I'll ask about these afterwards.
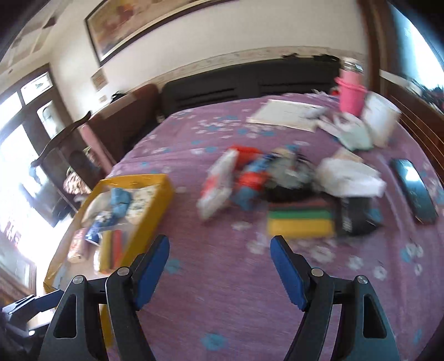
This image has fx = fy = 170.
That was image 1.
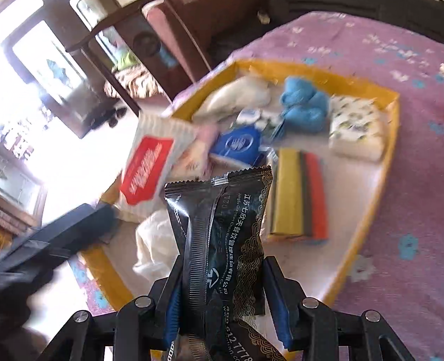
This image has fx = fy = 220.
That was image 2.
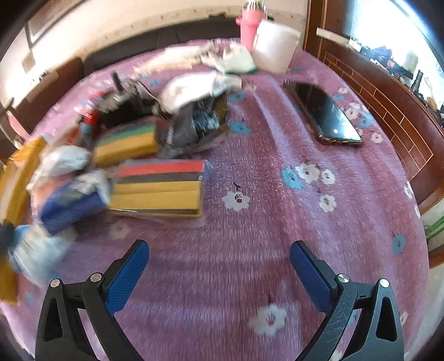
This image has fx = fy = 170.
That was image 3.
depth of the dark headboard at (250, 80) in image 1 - 1217 mm
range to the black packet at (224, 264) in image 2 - 97 mm
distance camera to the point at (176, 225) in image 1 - 262 mm
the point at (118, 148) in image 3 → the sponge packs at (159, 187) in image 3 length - 83 mm
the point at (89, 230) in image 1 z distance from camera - 269 mm
